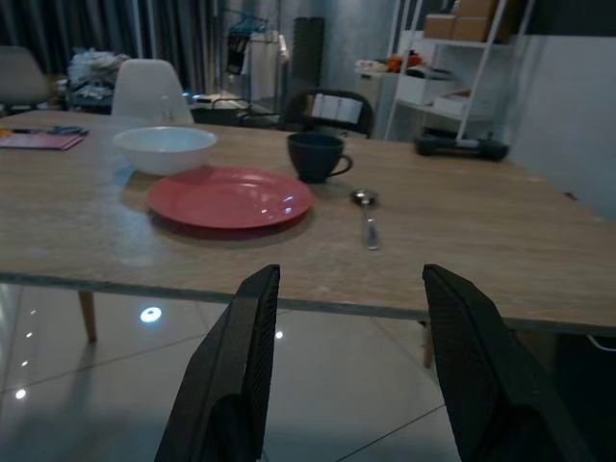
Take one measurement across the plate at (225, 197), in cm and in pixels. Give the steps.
Actual size ≈ 20.6 cm
Edge pixels: (148, 197), (312, 197)
Apparent size = 312 - 148 = 164 px
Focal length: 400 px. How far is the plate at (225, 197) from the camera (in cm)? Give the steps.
Distance from the camera = focal length · actual size / apparent size = 400 · 20.6 / 164 = 50.2 cm
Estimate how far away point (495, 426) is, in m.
0.068
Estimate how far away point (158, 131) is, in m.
0.655
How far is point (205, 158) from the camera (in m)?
0.602
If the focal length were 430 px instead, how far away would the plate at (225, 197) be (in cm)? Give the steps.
Distance from the camera = focal length · actual size / apparent size = 430 · 20.6 / 164 = 54.0 cm
